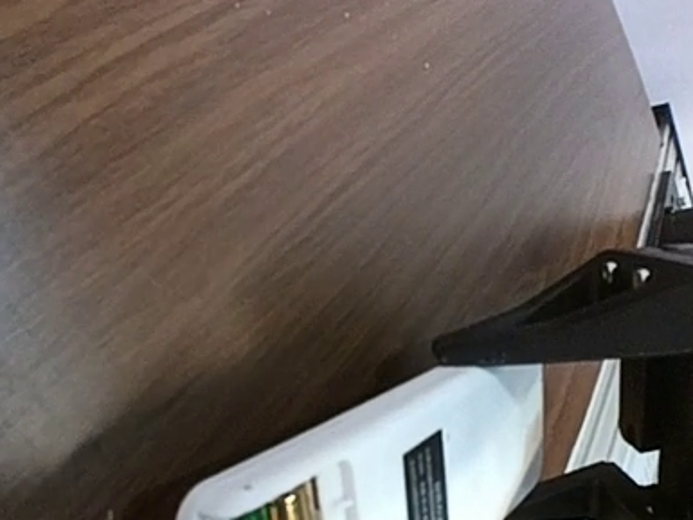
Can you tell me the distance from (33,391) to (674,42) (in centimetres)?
68.0

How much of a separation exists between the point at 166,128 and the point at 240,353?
0.181ft

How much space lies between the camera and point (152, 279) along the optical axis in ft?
0.41

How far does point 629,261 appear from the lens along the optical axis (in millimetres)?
173

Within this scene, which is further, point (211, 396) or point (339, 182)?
point (339, 182)

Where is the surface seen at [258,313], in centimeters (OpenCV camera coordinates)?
(-2.1, 1.3, 14.5)

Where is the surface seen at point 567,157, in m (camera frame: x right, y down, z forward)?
(0.126, -0.061, 0.329)

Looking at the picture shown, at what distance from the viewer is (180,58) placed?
0.14 m

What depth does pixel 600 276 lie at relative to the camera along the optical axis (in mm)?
182

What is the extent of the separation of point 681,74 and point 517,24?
40.6cm

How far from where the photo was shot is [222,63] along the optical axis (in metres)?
0.15

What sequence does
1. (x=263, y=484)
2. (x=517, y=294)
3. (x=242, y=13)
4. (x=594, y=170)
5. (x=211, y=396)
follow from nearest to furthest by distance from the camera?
(x=263, y=484)
(x=211, y=396)
(x=242, y=13)
(x=517, y=294)
(x=594, y=170)

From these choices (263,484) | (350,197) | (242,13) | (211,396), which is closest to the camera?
(263,484)

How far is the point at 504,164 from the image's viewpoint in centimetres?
26.2

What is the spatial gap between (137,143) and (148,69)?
0.02m

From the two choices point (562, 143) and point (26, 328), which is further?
point (562, 143)

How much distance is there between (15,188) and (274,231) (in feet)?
0.22

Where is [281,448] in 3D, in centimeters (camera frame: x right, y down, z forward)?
(-1.2, 3.6, 11.1)

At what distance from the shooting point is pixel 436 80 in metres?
0.23

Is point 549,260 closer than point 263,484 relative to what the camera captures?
No

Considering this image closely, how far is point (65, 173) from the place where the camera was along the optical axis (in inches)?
4.46

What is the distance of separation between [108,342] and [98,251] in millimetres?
19

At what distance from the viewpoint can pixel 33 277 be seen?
105 mm
